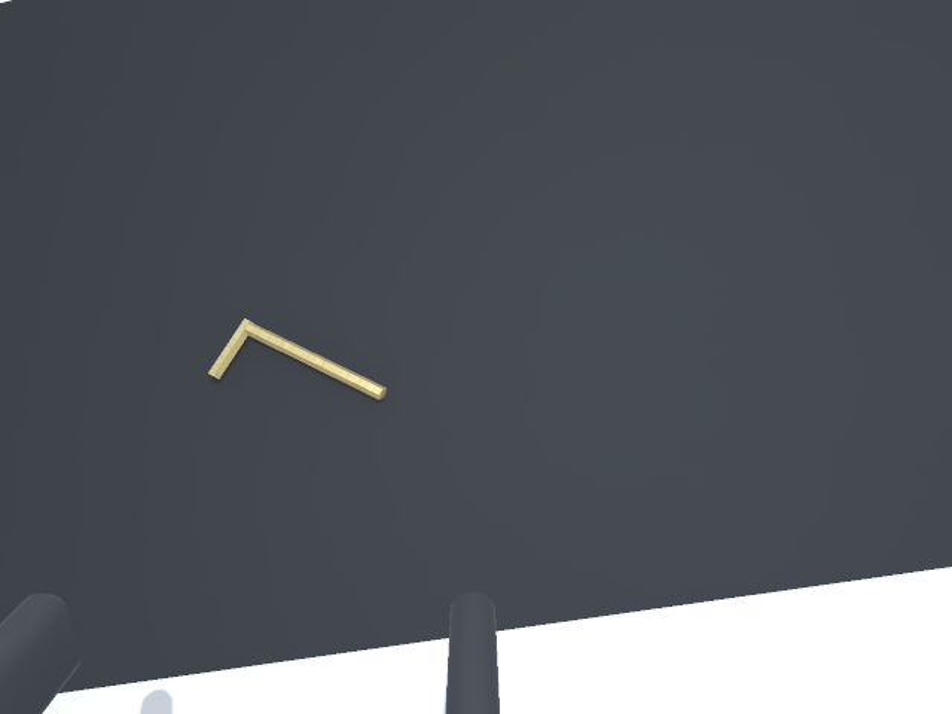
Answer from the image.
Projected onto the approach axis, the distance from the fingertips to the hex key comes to 78 mm.
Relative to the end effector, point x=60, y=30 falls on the left.
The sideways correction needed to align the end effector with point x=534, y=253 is 54 mm right.
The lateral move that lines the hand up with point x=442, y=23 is 25 mm right.
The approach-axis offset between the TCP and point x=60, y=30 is 189 mm.
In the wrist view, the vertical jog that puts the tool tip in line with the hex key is 22 mm up.
